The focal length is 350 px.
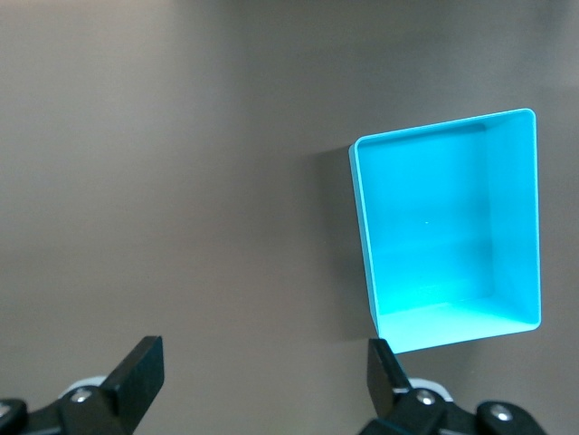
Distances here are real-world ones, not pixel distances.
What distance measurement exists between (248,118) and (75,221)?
1.066 ft

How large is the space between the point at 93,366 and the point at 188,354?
0.168 metres

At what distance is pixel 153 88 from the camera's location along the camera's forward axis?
0.527 m

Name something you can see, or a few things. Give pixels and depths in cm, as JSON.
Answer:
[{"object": "box", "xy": [448, 241], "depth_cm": 58.1}]

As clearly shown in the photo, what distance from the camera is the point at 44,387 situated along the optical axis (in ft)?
2.004

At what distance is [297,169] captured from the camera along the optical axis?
1.817 ft

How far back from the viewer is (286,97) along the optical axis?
1.746ft

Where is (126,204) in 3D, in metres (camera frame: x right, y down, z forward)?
(-0.265, -0.023, 0.558)

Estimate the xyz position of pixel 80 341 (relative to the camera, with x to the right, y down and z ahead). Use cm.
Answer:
(-36.5, 21.1, 59.8)

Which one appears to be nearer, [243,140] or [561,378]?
[243,140]

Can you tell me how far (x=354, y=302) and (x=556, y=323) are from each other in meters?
0.361

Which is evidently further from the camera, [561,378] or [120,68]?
[561,378]

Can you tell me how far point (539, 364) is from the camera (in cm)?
62.2

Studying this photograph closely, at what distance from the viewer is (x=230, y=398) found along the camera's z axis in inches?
24.61

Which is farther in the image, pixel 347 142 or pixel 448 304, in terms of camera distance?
pixel 448 304

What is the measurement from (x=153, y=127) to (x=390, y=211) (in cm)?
39.7

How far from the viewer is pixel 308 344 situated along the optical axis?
609 millimetres

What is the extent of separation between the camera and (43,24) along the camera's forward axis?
0.509 metres
